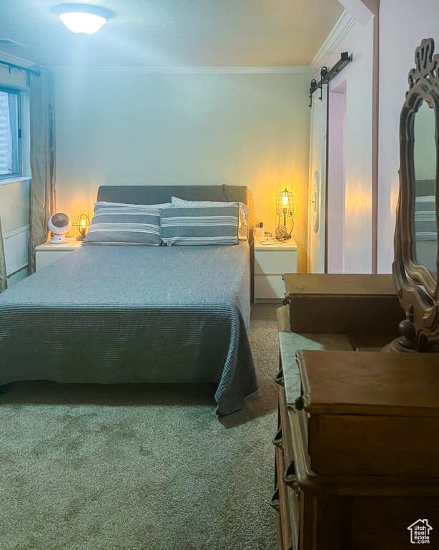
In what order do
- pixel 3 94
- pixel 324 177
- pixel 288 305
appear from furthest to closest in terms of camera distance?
pixel 3 94
pixel 324 177
pixel 288 305

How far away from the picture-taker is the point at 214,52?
4.30 meters

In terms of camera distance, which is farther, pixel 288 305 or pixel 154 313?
pixel 154 313

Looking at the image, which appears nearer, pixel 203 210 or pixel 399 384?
pixel 399 384

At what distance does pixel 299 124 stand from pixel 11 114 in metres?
2.72

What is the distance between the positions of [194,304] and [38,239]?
2.83 m

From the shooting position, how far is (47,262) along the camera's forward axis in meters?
4.82

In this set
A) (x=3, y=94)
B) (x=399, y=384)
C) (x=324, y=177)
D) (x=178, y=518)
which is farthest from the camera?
(x=3, y=94)

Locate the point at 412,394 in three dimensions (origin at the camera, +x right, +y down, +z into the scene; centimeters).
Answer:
(31, 19, 86)

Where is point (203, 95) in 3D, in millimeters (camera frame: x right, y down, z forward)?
(-152, -1690, 5102)

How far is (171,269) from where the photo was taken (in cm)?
366

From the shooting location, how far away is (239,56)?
4.46m

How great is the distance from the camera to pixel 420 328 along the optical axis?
1151 millimetres

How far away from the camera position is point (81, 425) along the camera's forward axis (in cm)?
265

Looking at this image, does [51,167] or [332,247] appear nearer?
[332,247]

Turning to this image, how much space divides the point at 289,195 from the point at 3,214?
259 centimetres

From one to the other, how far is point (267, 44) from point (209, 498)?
10.6 feet

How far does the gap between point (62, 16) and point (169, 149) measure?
7.07 feet

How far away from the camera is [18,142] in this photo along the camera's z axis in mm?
5184

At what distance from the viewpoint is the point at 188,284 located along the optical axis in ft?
10.5

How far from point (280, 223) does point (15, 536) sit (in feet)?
12.8

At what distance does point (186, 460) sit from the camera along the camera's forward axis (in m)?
2.32

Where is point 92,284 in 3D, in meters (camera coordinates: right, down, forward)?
(-0.76, 0.06, 3.24)
